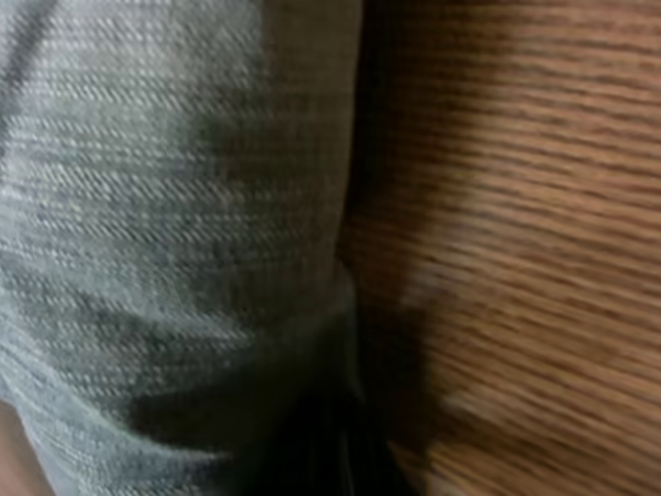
Between the spot at <455, 430> and the spot at <138, 104>, the nearer to the camera turns out to be the spot at <138, 104>.
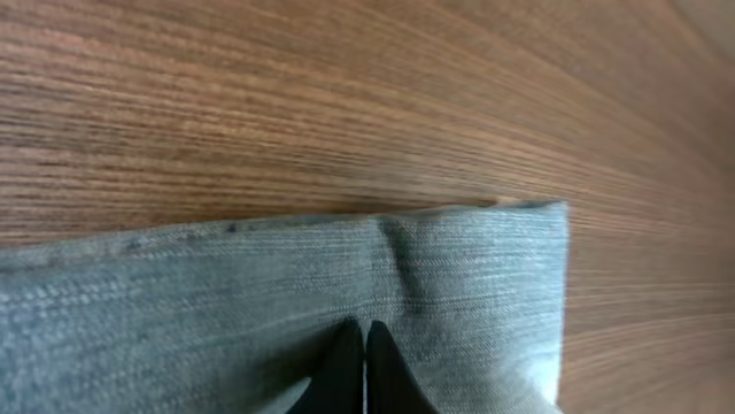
Between the spot at <176, 132> and the spot at <489, 385>, the nearer to the camera turns out to be the spot at <176, 132>.
